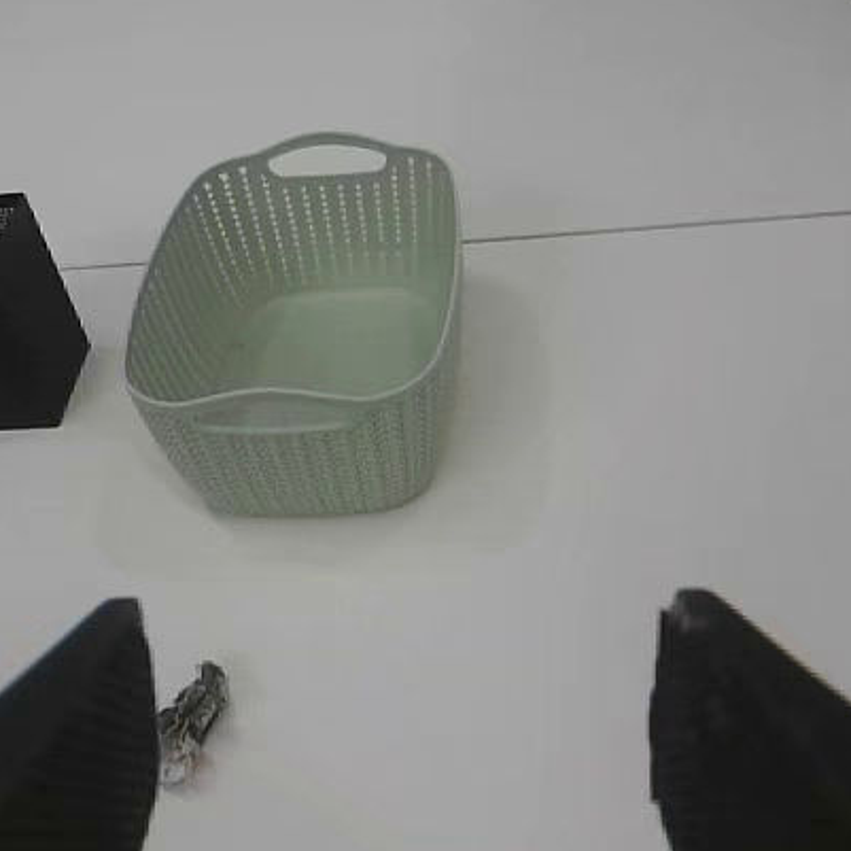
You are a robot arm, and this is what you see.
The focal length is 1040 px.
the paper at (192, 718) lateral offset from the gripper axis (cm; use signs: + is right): -8.1
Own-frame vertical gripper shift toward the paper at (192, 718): down
